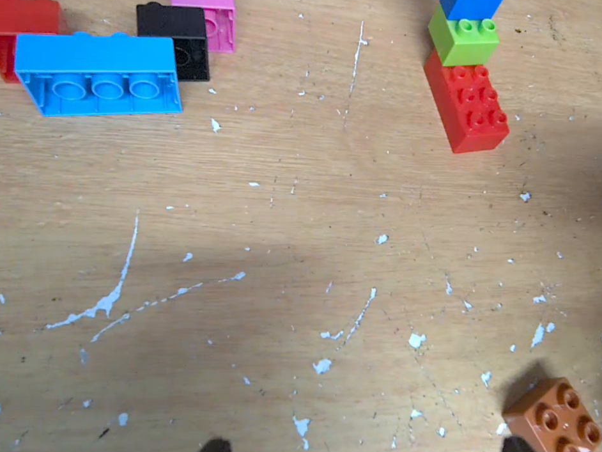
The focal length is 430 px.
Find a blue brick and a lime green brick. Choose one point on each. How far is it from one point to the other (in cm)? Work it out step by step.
Blue brick: at (80, 73), depth ≈ 19.1 cm
Lime green brick: at (467, 41), depth ≈ 25.5 cm
Difference across the image ≈ 19.2 cm
Depth difference = 25.5 − 19.1 = 6.4 cm
Total distance = √(difference across the image² + depth difference²) = √(19.2² + 6.4²) = 20.2 cm
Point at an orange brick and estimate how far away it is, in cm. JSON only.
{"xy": [548, 416], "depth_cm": 20.6}
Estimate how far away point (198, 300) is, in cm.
19.9
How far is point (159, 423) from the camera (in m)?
0.177
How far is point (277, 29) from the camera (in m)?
0.268
